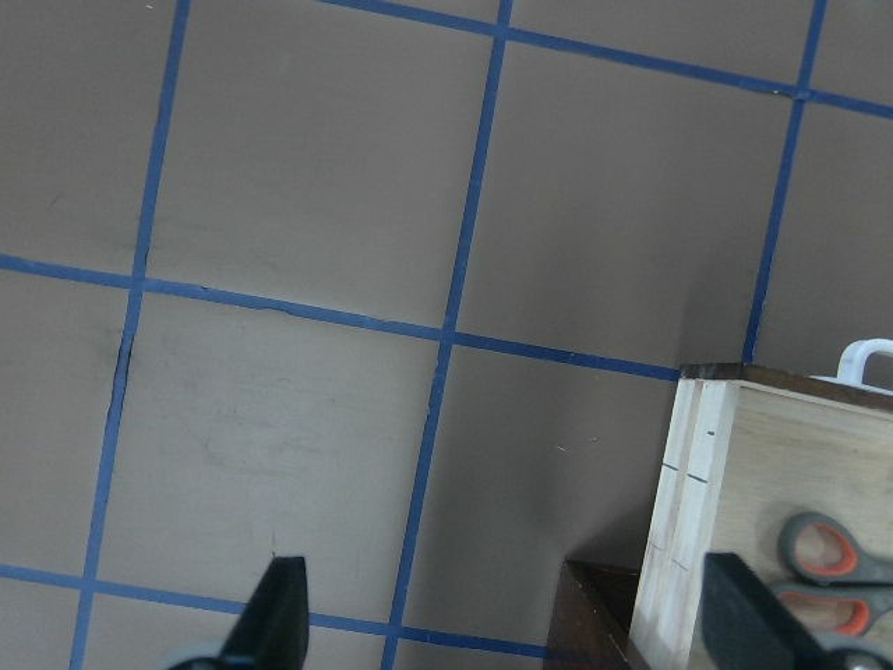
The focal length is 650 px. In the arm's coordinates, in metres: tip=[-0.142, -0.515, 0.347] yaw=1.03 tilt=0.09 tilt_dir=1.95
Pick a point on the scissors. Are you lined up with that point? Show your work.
Scissors: at (847, 593)
Where the gripper would land: (443, 393)
Error right in the image ≈ 0.242 m
Error up in the image ≈ -0.109 m
Image right, in the arm's axes = (cos(yaw), sin(yaw)) = (cos(1.03), sin(1.03)) = (0.515, 0.857)
Image up, in the arm's axes = (-sin(yaw), cos(yaw)) = (-0.857, 0.515)
Move = error right × image right + error up × image up = 0.242 × (0.515, 0.857) + (-0.109) × (-0.857, 0.515) = (0.218, 0.151) m
Goal = tip + move = (-0.142, -0.515) + (0.218, 0.151) = (0.076, -0.364) m
Length of the move = √(0.218² + 0.151²) = 0.265 m
Lined up (within 0.02 m)? 0.265 ≥ 0.02, so no
